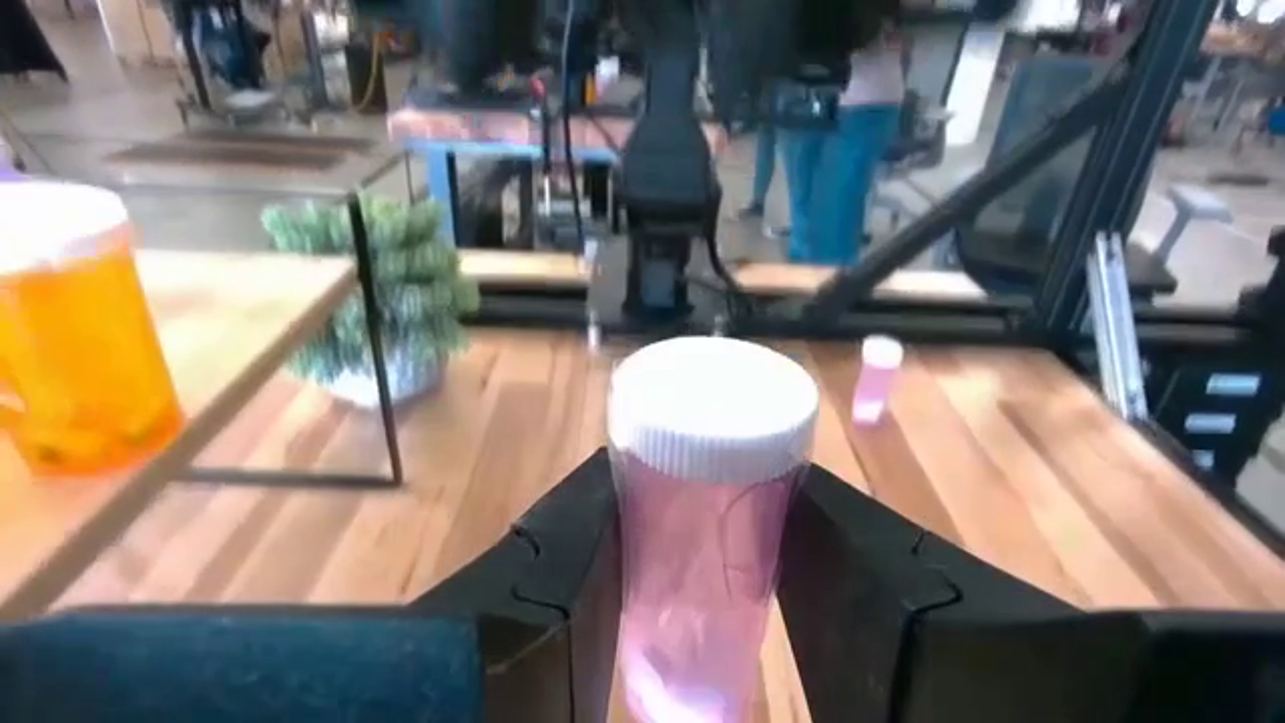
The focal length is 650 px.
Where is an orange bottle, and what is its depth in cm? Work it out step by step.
Position in the image: (91, 414)
Opposite edges: (91, 187), (91, 474)
Span in pixels = 474 - 187 = 287 px
Real span ≈ 8.1 cm
Distance from the camera = focal length × real span / span in pixels = 650 × 8.1 / 287 = 18.3 cm
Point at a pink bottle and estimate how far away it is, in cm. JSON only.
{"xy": [711, 410], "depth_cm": 8.9}
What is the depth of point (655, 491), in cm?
8.8
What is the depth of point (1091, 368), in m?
0.56
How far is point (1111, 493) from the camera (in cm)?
42.2
